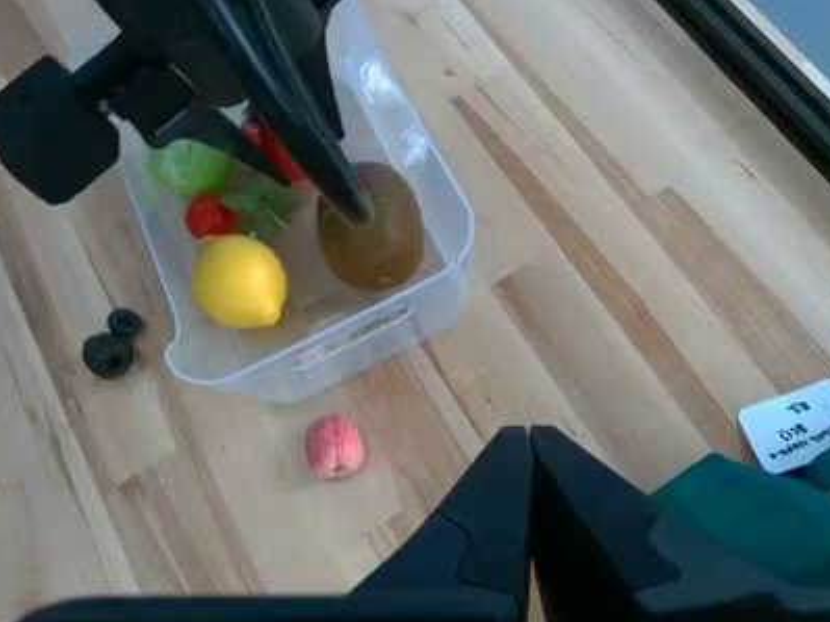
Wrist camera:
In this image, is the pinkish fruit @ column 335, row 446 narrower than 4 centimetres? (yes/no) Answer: yes
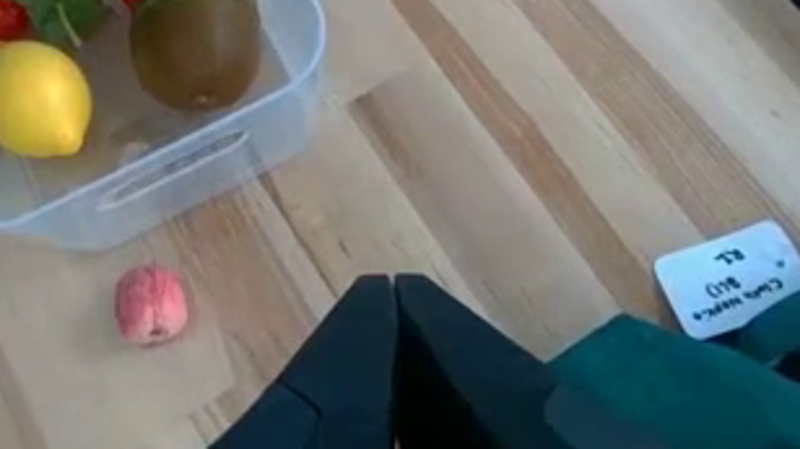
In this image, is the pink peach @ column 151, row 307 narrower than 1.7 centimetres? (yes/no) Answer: no
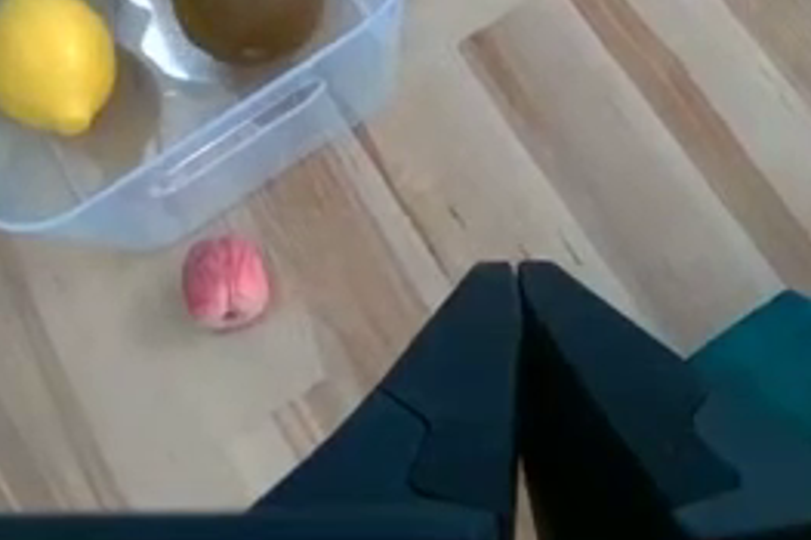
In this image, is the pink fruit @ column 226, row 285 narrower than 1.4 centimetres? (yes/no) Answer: no
